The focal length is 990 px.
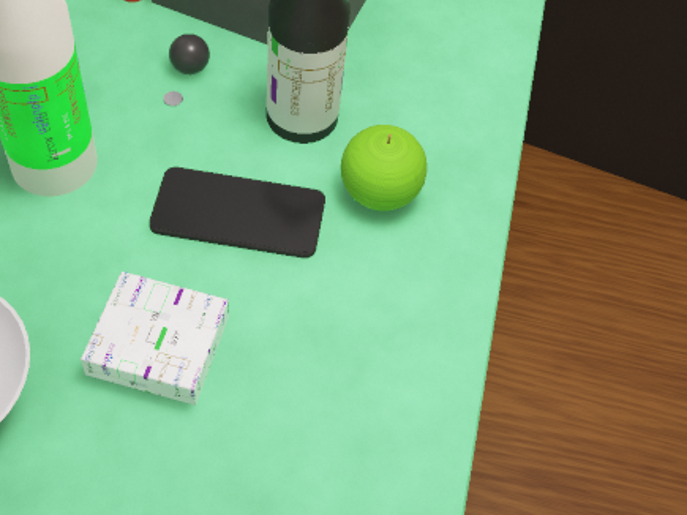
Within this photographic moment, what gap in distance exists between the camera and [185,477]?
2.488 ft

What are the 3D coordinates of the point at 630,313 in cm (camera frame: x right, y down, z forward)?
(45.4, 8.8, 156.7)

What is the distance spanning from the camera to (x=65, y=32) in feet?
2.449

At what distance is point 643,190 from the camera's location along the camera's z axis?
1.699m

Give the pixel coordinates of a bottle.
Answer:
(307, 48)

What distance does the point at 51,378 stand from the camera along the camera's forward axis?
79.1cm

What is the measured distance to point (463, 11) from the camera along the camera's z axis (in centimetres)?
104.6

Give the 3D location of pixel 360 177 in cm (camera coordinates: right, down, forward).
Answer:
(1.5, -6.9, 85.1)

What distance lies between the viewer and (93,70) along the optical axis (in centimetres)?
96.1

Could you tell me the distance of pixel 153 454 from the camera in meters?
0.766

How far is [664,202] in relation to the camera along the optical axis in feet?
5.537
